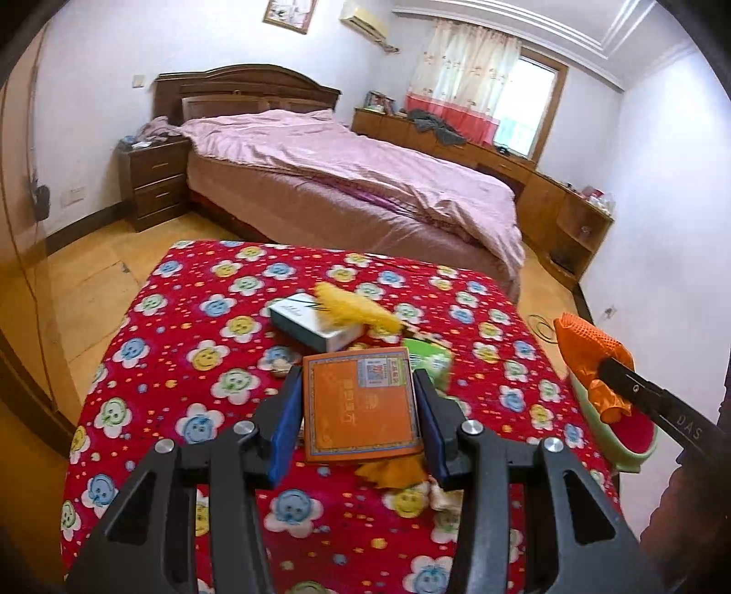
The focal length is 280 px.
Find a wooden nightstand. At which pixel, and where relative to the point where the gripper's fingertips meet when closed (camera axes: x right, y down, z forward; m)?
[156, 183], offset (-1.220, -0.738, 1.090)

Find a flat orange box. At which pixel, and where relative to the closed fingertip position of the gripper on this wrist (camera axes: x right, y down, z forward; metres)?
(361, 405), offset (0.000, 0.003, -0.032)

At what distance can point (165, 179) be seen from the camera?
4.152 ft

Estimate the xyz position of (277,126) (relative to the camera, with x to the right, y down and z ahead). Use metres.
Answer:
(-0.612, -1.266, 1.671)

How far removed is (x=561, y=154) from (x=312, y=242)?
10.602 feet

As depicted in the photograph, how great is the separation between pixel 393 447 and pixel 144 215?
6.079ft

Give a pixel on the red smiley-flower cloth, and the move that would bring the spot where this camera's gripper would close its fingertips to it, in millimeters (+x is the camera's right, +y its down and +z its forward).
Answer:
[183, 366], offset (-166, 25, 88)

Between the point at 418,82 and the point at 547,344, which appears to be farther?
the point at 418,82

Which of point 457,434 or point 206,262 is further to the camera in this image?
point 206,262

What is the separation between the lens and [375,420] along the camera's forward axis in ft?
0.31

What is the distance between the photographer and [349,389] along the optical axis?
0.335ft

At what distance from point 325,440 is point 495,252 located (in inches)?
35.50

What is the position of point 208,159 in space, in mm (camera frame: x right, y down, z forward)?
(-851, -789, 1242)

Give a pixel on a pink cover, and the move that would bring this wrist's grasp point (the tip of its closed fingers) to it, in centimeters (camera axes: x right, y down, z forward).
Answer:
[359,178], offset (-1.1, -51.1, 88.4)

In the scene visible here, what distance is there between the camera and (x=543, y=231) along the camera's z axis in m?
2.49

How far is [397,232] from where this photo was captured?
37.94 inches

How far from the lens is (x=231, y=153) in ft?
4.03

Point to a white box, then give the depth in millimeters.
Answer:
(315,322), 259 millimeters

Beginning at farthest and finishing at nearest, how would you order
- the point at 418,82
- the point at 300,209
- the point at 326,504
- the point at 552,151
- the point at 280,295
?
the point at 418,82 > the point at 552,151 > the point at 300,209 > the point at 280,295 > the point at 326,504

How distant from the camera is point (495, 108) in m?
2.48

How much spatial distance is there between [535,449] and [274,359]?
23.5cm

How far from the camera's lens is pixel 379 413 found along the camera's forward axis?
0.316 ft
